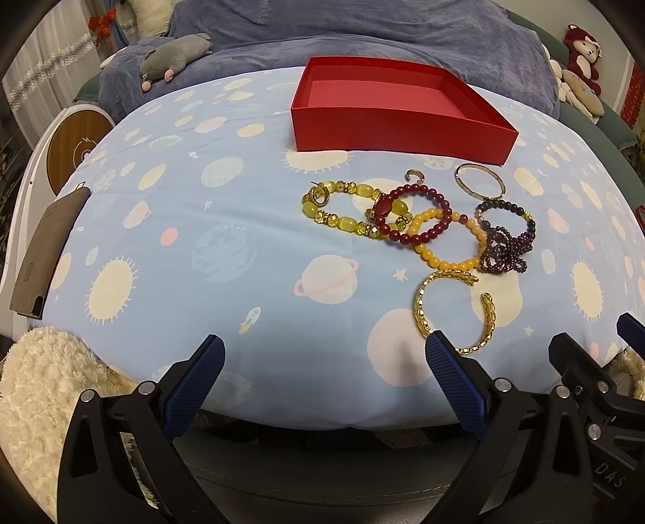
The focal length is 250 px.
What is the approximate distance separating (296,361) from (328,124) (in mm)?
197

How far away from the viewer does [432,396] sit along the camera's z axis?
11.7 centimetres

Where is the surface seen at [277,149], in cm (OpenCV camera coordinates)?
(-4.8, -11.7, 23.6)

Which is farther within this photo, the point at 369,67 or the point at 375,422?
the point at 369,67

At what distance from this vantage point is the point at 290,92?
12.81 inches

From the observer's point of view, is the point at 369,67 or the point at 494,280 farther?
the point at 369,67

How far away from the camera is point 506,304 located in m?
0.141

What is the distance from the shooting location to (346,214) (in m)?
0.188

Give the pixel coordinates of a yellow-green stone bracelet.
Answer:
(343, 219)

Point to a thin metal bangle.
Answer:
(479, 184)

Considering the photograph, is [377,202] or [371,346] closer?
[371,346]

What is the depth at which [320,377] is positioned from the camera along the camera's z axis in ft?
0.420

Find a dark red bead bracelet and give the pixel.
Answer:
[419, 189]

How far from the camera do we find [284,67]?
0.703 meters

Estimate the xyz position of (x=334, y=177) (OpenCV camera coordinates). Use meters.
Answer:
(0.010, -0.074, 0.208)

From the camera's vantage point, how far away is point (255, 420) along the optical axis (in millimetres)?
119

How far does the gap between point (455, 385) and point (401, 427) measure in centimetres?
6.1

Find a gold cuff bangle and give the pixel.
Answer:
(419,311)

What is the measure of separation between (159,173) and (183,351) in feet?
0.715

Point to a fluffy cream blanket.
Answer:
(44,387)

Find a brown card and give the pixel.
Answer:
[44,250]

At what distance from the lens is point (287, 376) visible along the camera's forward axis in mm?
129

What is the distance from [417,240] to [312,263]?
0.073 metres
